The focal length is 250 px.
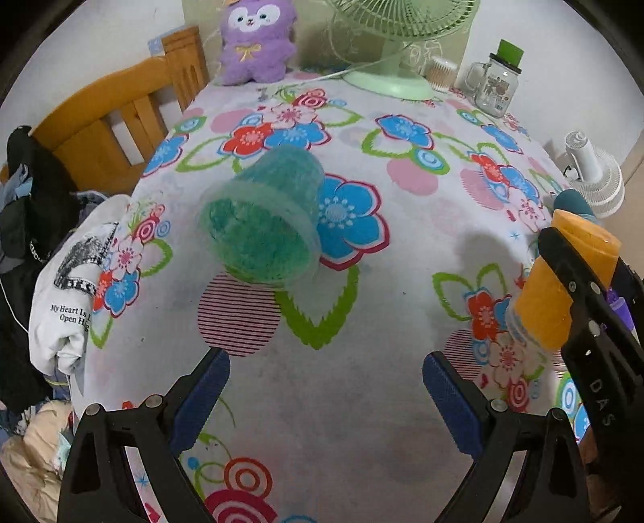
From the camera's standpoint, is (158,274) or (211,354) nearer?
(211,354)

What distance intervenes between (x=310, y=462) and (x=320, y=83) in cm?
48.5

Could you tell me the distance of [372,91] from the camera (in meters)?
0.313

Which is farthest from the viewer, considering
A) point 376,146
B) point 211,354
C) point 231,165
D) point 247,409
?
point 376,146

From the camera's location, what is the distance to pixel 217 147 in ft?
0.758

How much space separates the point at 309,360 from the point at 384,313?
5.7 cm

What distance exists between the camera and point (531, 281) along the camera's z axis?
0.109 m

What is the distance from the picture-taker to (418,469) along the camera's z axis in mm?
112

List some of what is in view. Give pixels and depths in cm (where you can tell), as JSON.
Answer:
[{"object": "green cup", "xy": [262, 225], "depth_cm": 16.5}, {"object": "wooden chair", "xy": [117, 117]}]

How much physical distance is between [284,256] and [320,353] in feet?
0.216

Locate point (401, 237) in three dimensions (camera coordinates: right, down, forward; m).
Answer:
(0.060, -0.033, 0.184)

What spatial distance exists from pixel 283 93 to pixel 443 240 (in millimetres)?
324

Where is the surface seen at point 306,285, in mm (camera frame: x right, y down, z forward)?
(-12, 4, 164)

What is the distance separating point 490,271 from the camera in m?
0.175

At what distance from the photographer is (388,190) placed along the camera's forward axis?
0.674 ft

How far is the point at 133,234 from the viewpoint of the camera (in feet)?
0.577

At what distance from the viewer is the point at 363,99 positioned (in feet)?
0.968
